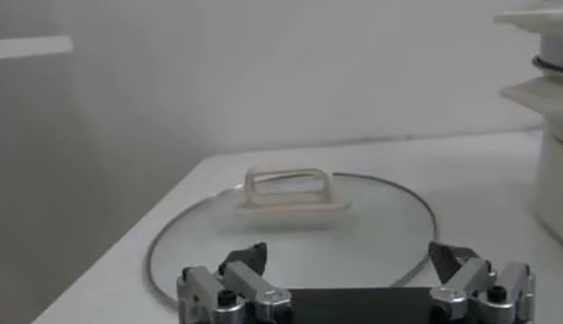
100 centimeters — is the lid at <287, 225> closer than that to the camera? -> yes
